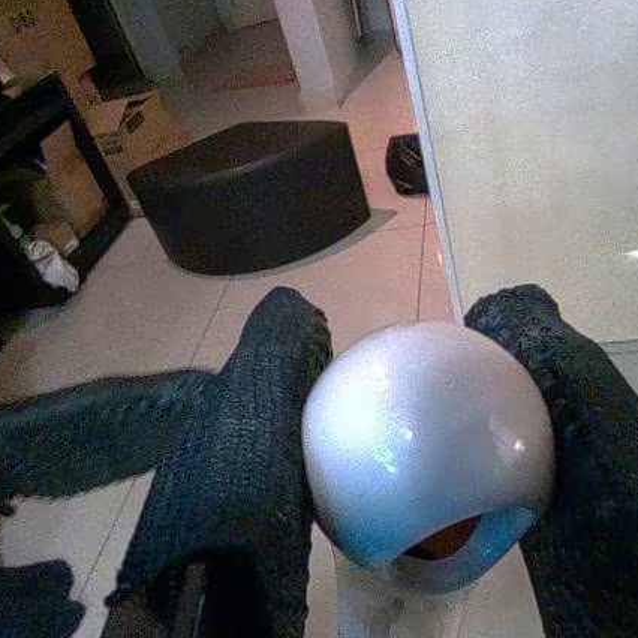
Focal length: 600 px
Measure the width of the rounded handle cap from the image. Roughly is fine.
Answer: 0.03 m
